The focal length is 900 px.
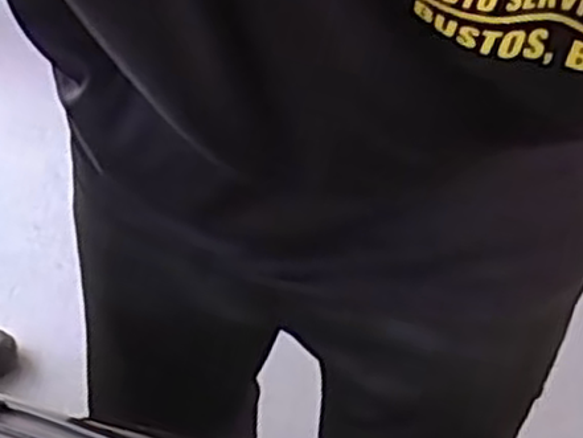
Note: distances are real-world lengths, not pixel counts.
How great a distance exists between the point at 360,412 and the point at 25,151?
1287 millimetres

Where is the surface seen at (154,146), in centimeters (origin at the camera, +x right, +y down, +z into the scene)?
(-7.3, -3.8, 47.5)

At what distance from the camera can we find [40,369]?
1491 millimetres

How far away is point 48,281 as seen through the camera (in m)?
1.60

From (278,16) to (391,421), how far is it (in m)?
0.45

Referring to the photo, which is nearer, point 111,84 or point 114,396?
point 111,84

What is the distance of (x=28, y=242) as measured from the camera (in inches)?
65.71

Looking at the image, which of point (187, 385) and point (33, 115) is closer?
point (187, 385)

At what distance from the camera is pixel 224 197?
47.9 cm

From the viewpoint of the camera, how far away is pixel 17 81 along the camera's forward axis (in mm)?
1948

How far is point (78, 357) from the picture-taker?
150.1cm

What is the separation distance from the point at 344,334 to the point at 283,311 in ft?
0.16

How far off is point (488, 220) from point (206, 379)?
292 millimetres

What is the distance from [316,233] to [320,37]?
0.23 metres

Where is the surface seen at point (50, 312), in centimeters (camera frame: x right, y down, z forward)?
(-42.7, 16.6, 156.0)

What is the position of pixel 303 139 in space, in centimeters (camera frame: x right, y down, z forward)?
(0.4, -2.9, 34.1)

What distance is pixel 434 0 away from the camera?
0.818 ft

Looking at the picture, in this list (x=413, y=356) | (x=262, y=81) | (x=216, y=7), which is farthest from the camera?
(x=413, y=356)

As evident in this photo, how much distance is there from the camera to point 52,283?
1598 millimetres

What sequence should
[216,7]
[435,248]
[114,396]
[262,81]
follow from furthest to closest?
[114,396] → [435,248] → [262,81] → [216,7]

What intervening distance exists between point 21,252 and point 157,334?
1056 mm

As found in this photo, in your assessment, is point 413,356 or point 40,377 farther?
point 40,377

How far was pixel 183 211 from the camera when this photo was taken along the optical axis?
49.8 centimetres
